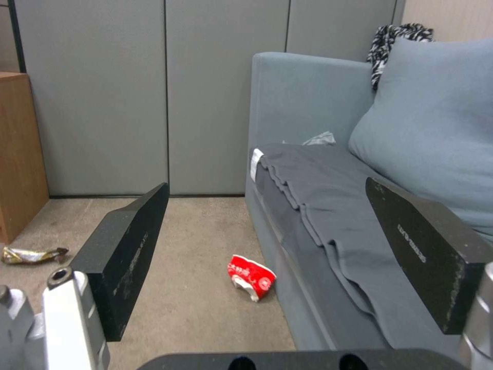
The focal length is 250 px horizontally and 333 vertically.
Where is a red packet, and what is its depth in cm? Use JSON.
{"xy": [251, 277], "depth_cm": 85.3}
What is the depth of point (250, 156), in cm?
106.2
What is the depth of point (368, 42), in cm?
122.9
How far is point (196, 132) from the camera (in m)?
1.256
